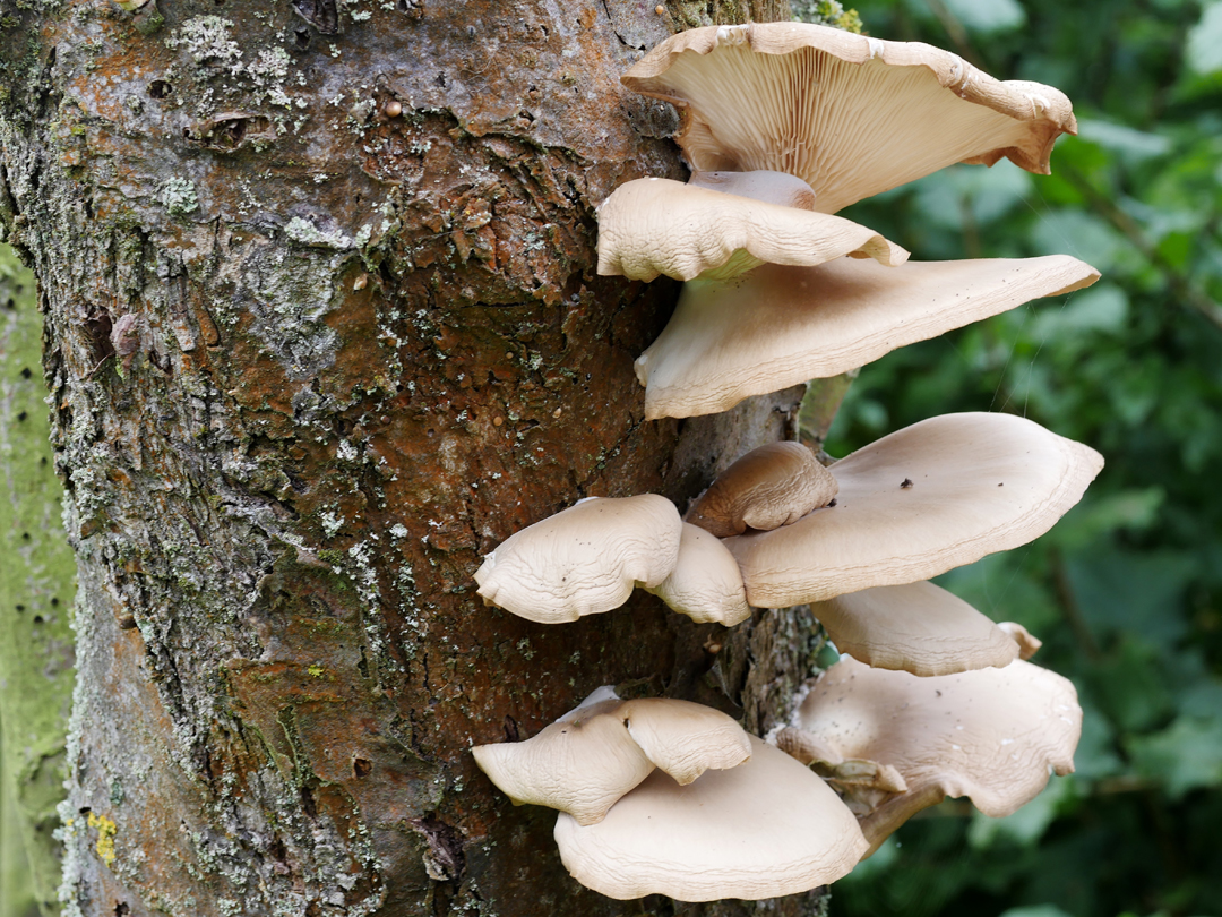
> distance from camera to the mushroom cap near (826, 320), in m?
0.287 meters
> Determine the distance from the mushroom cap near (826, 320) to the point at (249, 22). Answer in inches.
5.5 inches
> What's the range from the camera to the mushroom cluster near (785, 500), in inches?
12.5 inches
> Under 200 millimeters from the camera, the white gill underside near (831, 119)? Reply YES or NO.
NO
